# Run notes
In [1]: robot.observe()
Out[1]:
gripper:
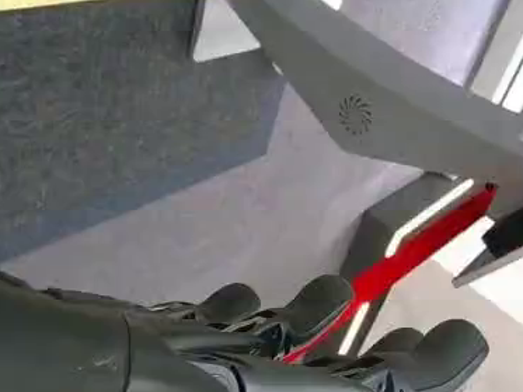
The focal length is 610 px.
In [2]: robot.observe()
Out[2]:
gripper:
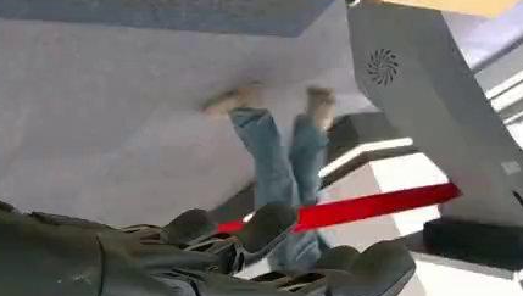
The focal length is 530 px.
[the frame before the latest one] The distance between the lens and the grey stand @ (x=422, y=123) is 1.2 meters.
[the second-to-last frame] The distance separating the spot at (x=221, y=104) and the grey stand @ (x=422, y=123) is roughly 0.8 meters.
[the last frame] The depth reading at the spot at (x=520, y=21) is 2.8 meters.
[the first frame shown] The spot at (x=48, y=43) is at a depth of 1.3 meters.
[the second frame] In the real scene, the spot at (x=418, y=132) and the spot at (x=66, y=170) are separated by 2.1 meters, point to point.
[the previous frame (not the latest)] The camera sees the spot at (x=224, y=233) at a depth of 2.4 meters.
